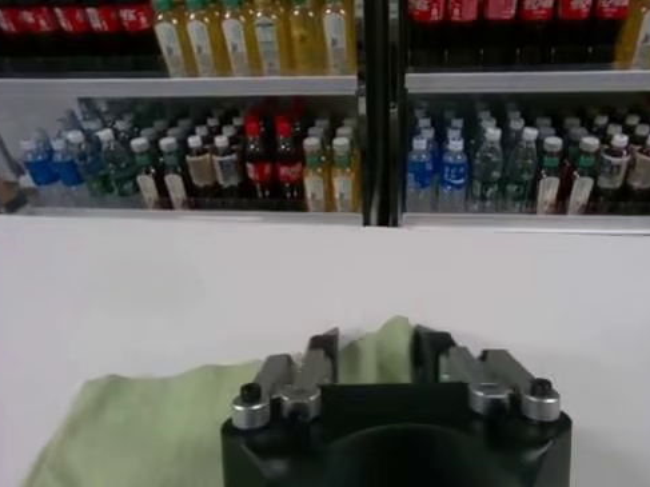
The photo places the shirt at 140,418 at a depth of 21.4 cm.
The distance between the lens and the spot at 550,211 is 101.1 cm.
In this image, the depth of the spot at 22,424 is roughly 21.8 cm.
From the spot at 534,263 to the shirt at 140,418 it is 23.8 cm.
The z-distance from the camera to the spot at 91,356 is 24.9 cm.
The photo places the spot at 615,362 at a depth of 20.6 cm.
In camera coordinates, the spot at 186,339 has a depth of 25.1 cm.
